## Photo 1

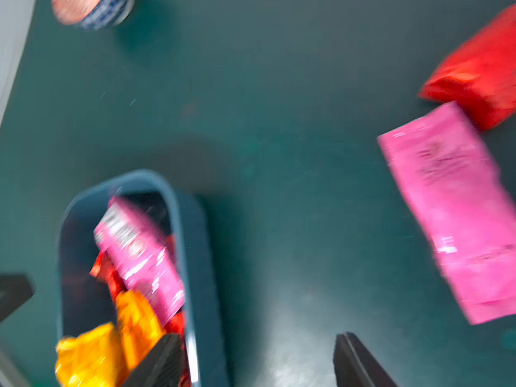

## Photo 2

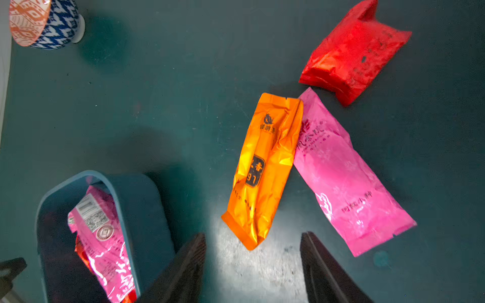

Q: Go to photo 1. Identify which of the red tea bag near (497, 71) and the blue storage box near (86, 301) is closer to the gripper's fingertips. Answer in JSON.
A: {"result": "red tea bag"}
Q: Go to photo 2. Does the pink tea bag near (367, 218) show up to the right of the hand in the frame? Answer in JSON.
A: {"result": true}
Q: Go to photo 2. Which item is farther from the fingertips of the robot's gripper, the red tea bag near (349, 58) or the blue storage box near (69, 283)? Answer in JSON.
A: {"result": "blue storage box"}
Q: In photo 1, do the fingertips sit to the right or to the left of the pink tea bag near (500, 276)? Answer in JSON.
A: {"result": "left"}
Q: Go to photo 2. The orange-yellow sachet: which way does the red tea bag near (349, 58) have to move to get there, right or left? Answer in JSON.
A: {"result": "left"}
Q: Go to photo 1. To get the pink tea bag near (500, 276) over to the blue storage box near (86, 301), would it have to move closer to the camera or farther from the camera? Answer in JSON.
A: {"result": "farther"}
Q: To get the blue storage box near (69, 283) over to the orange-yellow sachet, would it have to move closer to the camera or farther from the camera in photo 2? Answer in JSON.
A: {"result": "closer"}
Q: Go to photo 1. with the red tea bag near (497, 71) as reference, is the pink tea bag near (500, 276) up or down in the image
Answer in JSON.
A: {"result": "down"}
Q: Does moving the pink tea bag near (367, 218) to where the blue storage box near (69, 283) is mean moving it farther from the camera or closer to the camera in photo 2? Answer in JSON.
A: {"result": "farther"}
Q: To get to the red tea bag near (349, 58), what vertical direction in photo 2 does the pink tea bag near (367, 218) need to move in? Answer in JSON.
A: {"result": "up"}
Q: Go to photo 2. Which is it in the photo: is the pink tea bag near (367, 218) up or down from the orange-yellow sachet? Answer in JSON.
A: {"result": "down"}
